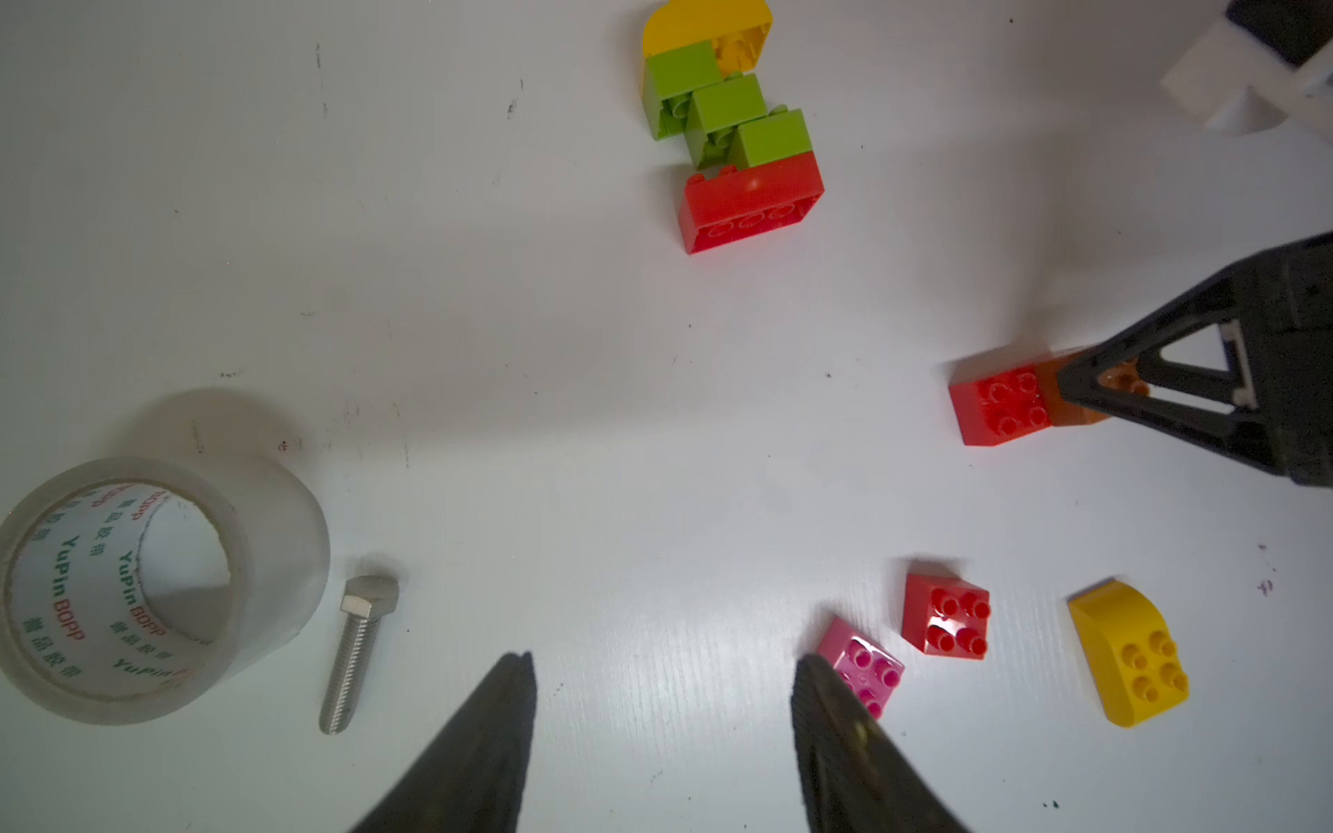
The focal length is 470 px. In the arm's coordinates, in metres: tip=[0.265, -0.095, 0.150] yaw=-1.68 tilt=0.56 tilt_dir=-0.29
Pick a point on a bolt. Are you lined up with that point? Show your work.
Bolt: at (372, 591)
Where the gripper would land: (635, 546)
Offset right in the picture ≈ -0.120 m
Offset up in the picture ≈ -0.014 m
Picture right, in the arm's axes = (cos(yaw), sin(yaw)) = (cos(-1.68), sin(-1.68)) = (-0.109, -0.994)
Picture up, in the arm's axes = (-sin(yaw), cos(yaw)) = (0.994, -0.109)
Move = offset right · picture right + offset up · picture up = -0.120 · (-0.109, -0.994) + (-0.014) · (0.994, -0.109) = (-0.001, 0.121) m
New position = tip + move = (0.265, -0.095) + (-0.001, 0.121) = (0.264, 0.026) m
Length of the move = √((-0.001)² + 0.121²) = 0.121 m
Lined up (within 0.02 m)? 0.121 ≥ 0.02, so no
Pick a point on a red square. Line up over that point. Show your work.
Red square: at (946, 605)
Where the gripper would land: (635, 546)
Offset right in the picture ≈ 0.151 m
Offset up in the picture ≈ -0.026 m
Picture right, in the arm's axes = (cos(yaw), sin(yaw)) = (cos(-1.68), sin(-1.68)) = (-0.109, -0.994)
Picture up, in the arm's axes = (-sin(yaw), cos(yaw)) = (0.994, -0.109)
Move = offset right · picture right + offset up · picture up = 0.151 · (-0.109, -0.994) + (-0.026) · (0.994, -0.109) = (-0.042, -0.147) m
New position = tip + move = (0.265, -0.095) + (-0.042, -0.147) = (0.223, -0.242) m
Length of the move = √((-0.042)² + (-0.147)²) = 0.153 m
Already lined up (within 0.02 m)? 0.153 ≥ 0.02, so no
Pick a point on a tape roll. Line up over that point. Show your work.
Tape roll: at (113, 652)
Where the gripper would land: (635, 546)
Offset right in the picture ≈ -0.220 m
Offset up in the picture ≈ -0.032 m
Picture right, in the arm's axes = (cos(yaw), sin(yaw)) = (cos(-1.68), sin(-1.68)) = (-0.109, -0.994)
Picture up, in the arm's axes = (-sin(yaw), cos(yaw)) = (0.994, -0.109)
Move = offset right · picture right + offset up · picture up = -0.220 · (-0.109, -0.994) + (-0.032) · (0.994, -0.109) = (-0.008, 0.222) m
New position = tip + move = (0.265, -0.095) + (-0.008, 0.222) = (0.257, 0.127) m
Length of the move = √((-0.008)² + 0.222²) = 0.222 m
Already lined up (within 0.02 m)? 0.222 ≥ 0.02, so no
